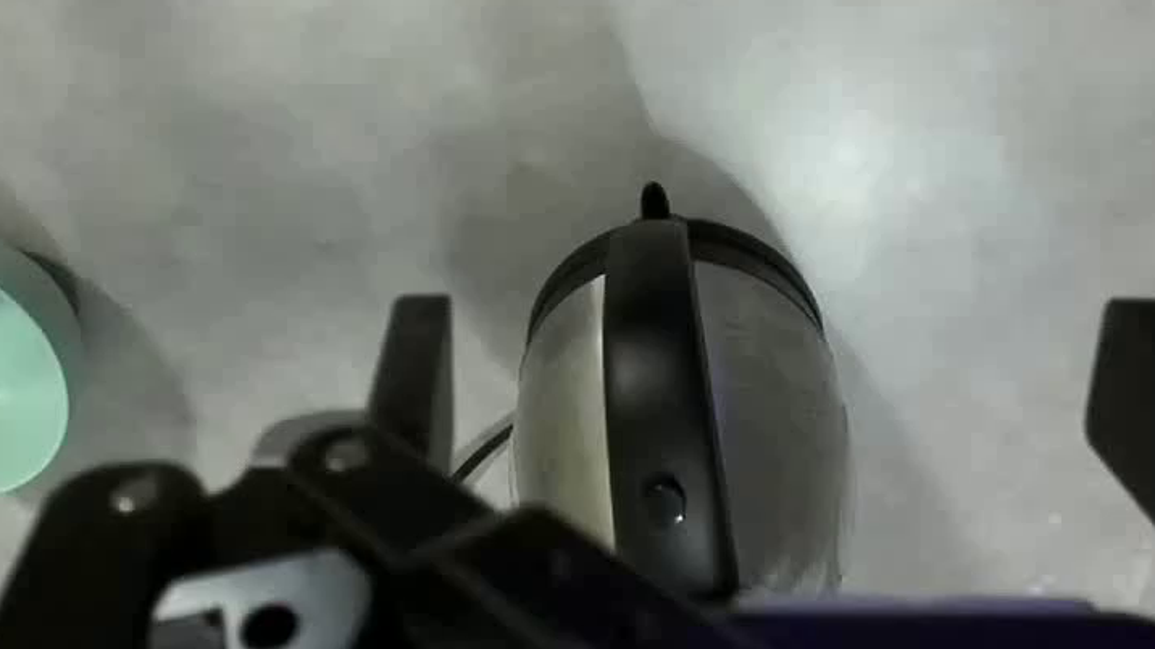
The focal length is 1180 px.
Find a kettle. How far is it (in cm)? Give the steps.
Position in the image: (768, 410)
Opposite edges: (520, 377), (845, 410)
Apparent span = sqrt((845 - 520)^2 + (410 - 377)^2) = 327 px
Physical span: about 14.6 cm
Distance = focal length * physical span / apparent span = 1180 * 14.6 / 327 = 52.7 cm
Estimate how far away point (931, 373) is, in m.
0.644
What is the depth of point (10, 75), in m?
0.613
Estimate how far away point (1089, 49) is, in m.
0.560
